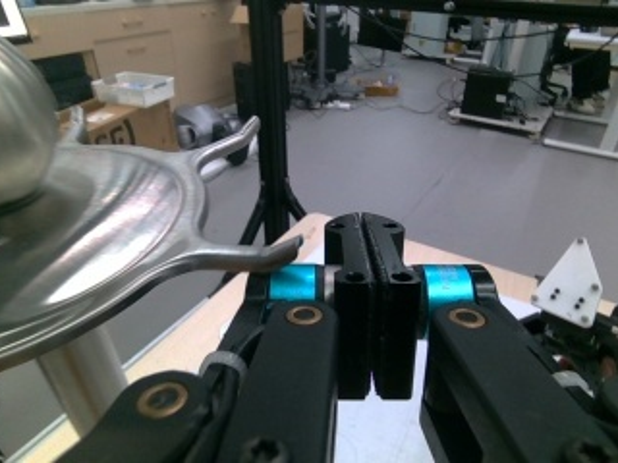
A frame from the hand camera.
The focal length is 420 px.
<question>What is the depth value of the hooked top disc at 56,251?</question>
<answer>8.5 cm.</answer>
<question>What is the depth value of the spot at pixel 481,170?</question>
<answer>251.4 cm.</answer>
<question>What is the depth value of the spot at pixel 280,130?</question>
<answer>144.6 cm.</answer>
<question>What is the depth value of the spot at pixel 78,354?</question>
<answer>11.2 cm.</answer>
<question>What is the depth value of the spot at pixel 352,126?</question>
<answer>314.4 cm.</answer>
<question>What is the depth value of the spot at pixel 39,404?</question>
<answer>119.6 cm.</answer>
